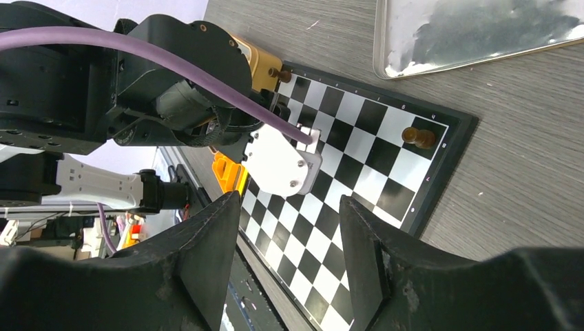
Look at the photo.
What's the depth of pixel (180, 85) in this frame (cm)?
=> 17.5
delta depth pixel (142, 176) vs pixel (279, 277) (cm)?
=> 19.1
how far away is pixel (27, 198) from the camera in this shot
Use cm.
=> 34.4
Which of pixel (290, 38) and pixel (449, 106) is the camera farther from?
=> pixel (290, 38)
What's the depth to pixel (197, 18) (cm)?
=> 76.5
